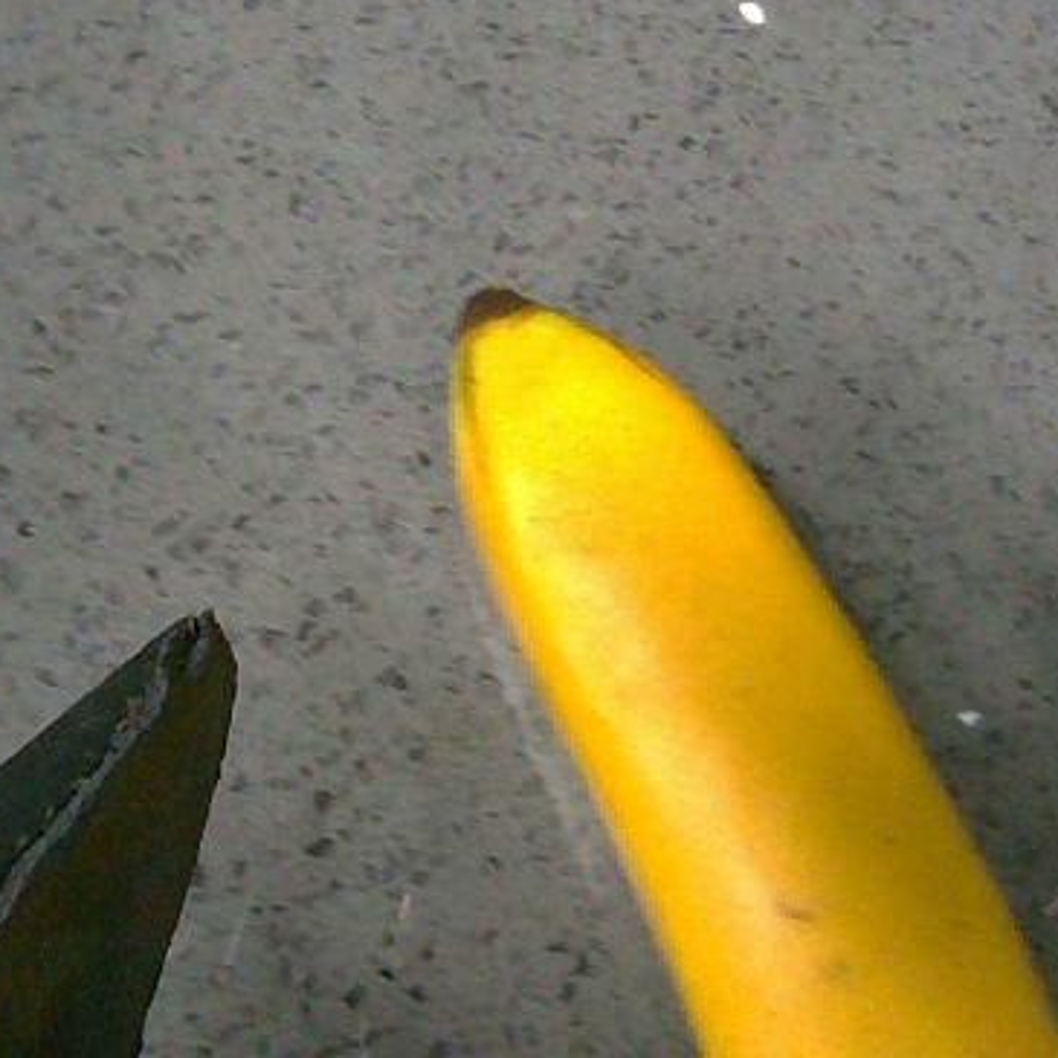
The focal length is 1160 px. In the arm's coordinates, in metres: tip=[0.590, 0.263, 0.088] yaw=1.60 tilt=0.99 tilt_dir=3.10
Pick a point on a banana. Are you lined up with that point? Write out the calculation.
Banana: at (714, 682)
Where the gripper would land if lowered straight down: (630, 674)
Error right in the picture: about 0.009 m
Error up in the picture: about 0.000 m
Picture right, in the arm's axes = (cos(yaw), sin(yaw)) = (cos(1.60), sin(1.60)) = (-0.029, 1.000)
Picture up, in the arm's axes = (-sin(yaw), cos(yaw)) = (-1.000, -0.029)
Move = error right * picture right + error up * picture up = 0.009 * (-0.029, 1.000) + 0.000 * (-1.000, -0.029) = (0.000, 0.009) m
New position = tip + move = (0.590, 0.263) + (0.000, 0.009) = (0.590, 0.272) m
Distance to move = sqrt(0.000^2 + 0.009^2) = 0.009 m
Lined up (within 0.02 m)? 0.009 < 0.02, so yes
